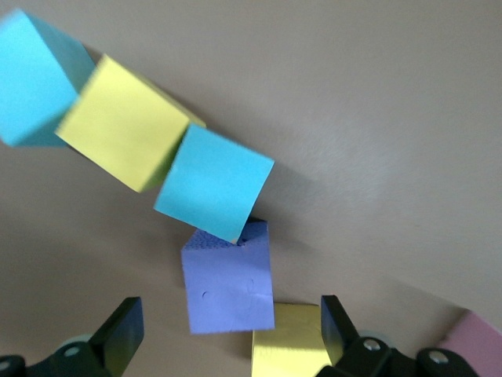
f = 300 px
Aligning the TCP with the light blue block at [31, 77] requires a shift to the left.
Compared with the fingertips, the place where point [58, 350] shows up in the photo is lower.
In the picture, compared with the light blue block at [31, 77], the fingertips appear lower.
